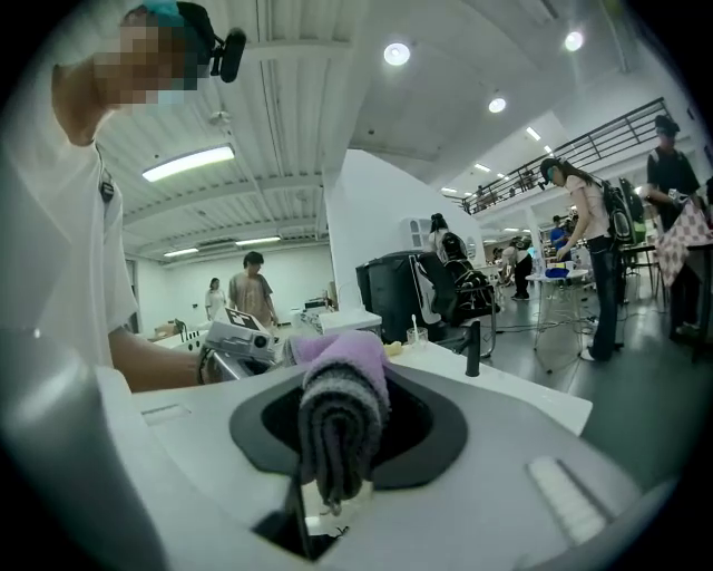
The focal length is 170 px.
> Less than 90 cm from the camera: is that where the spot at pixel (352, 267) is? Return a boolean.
False
